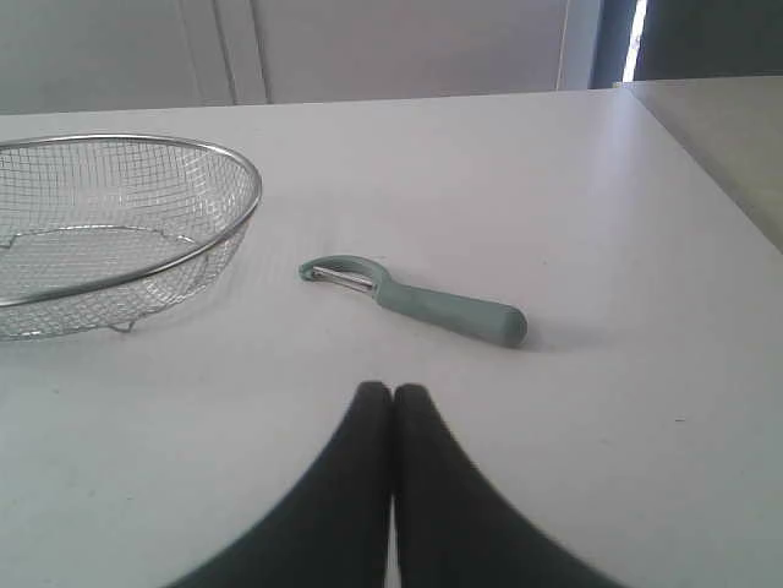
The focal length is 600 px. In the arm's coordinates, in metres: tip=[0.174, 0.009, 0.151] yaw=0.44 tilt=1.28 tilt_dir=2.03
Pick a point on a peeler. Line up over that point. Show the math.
Peeler: at (422, 303)
Where the gripper would land: below the picture
Gap right in the picture ~ 0.013 m
Gap up in the picture ~ 0.211 m
Picture right, in the arm's axes = (cos(yaw), sin(yaw)) = (cos(0.44), sin(0.44)) = (0.905, 0.426)
Picture up, in the arm's axes = (-sin(yaw), cos(yaw)) = (-0.426, 0.905)
Move = gap right * picture right + gap up * picture up = 0.013 * (0.905, 0.426) + 0.211 * (-0.426, 0.905) = (-0.078, 0.196) m
New position = tip + move = (0.174, 0.009) + (-0.078, 0.196) = (0.096, 0.205) m
Length of the move = sqrt((-0.078)**2 + 0.196**2) = 0.211 m
Lined up already (within 0.02 m)? 0.211 >= 0.02, so no
